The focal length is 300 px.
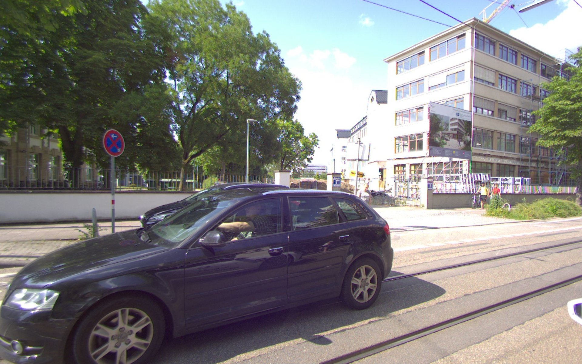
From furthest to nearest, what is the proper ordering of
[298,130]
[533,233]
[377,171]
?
[377,171], [298,130], [533,233]

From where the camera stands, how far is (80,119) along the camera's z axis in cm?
1842

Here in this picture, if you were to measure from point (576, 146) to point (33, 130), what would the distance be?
1662 inches

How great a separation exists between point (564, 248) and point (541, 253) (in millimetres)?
1086

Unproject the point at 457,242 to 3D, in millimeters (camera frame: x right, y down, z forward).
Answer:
(4313, 1462, 7813)

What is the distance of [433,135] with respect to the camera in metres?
20.4

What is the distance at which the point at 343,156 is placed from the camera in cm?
1126

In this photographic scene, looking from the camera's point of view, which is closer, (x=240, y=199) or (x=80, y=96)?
(x=240, y=199)

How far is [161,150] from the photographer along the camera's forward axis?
1821cm

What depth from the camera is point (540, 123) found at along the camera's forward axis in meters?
22.4

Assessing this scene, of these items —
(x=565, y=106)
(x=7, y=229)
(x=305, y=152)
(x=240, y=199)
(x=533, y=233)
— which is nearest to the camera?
(x=240, y=199)

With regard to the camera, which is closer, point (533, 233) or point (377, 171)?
point (533, 233)

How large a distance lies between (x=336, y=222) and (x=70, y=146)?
70.5 feet

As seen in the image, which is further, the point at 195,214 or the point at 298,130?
the point at 298,130

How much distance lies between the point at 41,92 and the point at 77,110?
1.96 meters

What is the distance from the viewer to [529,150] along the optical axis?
46241 mm

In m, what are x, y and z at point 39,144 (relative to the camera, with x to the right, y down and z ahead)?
(-21.88, -3.27, 25.71)

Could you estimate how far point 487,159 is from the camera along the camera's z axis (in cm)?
3949

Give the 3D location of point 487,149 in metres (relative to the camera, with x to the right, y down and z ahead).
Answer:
(25.72, -4.45, 39.44)

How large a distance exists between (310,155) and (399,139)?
14709 mm

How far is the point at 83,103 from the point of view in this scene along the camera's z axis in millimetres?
16249

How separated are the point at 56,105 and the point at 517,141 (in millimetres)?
52415

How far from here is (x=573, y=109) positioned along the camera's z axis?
1930cm
